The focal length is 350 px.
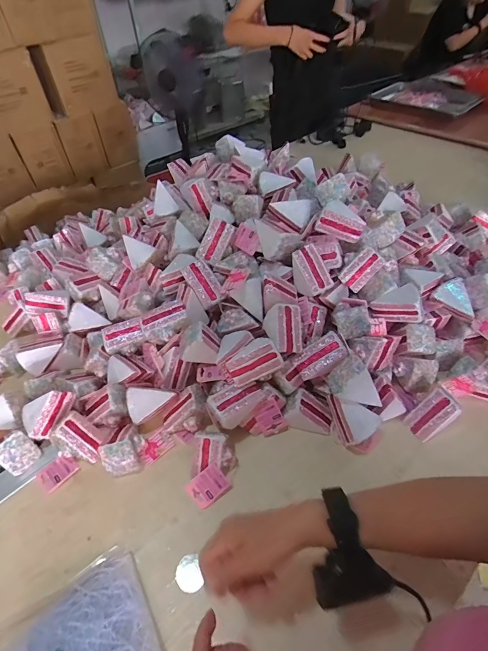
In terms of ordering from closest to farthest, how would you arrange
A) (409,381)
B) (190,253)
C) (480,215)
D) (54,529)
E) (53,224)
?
1. (54,529)
2. (409,381)
3. (190,253)
4. (480,215)
5. (53,224)

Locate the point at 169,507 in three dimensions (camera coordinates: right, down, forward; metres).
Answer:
(-0.123, 0.301, 0.587)

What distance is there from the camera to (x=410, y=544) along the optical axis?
1.199 feet

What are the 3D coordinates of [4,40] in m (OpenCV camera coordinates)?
(-1.383, -1.644, 2.043)

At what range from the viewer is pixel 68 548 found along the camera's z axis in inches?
21.61

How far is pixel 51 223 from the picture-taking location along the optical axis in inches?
68.24

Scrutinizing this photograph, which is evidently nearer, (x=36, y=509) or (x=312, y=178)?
(x=36, y=509)

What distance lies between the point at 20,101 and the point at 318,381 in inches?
102.09

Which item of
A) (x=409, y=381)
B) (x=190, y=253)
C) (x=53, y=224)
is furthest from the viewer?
(x=53, y=224)

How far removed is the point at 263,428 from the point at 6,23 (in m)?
2.747

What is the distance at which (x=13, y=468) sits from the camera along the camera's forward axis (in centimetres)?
60.6

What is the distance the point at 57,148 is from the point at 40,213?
1034 mm

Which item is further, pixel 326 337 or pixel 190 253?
pixel 190 253

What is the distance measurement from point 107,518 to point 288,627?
1.037ft

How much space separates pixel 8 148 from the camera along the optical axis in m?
2.218

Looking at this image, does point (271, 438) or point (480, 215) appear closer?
point (271, 438)

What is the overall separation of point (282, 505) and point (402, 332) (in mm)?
419

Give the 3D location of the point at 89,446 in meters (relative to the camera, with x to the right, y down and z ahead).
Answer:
(-0.275, 0.215, 0.630)

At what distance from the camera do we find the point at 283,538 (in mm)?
358

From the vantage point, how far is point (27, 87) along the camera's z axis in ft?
7.124

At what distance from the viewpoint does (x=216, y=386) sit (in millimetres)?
661

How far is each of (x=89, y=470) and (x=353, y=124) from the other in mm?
2326

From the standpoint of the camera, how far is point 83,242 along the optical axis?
109.4 cm
